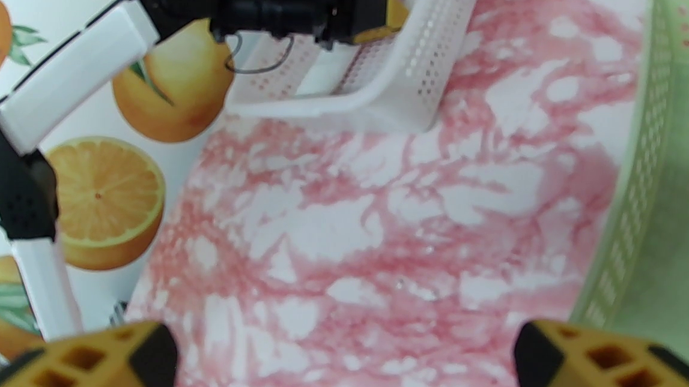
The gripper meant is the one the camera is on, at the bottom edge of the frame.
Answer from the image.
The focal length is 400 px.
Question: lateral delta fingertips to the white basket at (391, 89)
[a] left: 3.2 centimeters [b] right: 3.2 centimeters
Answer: [b]

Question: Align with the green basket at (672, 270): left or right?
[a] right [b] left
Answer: [a]

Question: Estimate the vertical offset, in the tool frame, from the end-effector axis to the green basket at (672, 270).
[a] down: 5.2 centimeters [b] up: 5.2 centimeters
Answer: [a]

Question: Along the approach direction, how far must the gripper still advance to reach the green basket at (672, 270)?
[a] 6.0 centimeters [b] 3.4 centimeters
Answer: [a]

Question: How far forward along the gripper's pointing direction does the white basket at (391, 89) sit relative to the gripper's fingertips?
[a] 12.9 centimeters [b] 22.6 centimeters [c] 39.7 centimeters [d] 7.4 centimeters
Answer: [b]

